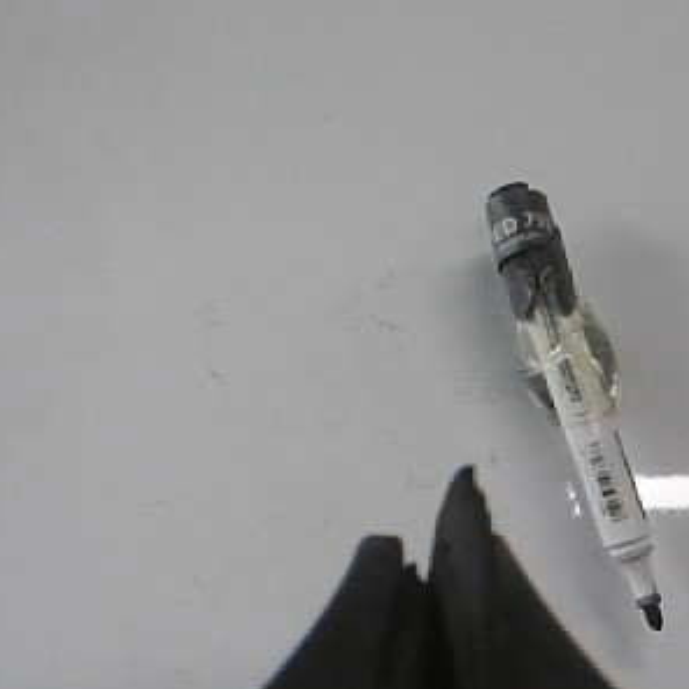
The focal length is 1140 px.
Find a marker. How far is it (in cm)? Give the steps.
Location: (566, 350)
Opposite edges: (524, 185), (619, 567)
Size in pixels = sqrt((619 - 524)^2 + (567 - 185)^2) = 394 px
True size ≈ 11.6 cm
Distance = focal length * true size / size in pixels = 1140 * 11.6 / 394 = 33.6 cm
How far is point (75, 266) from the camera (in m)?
0.376
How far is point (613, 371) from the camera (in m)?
0.350
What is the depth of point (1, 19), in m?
0.396
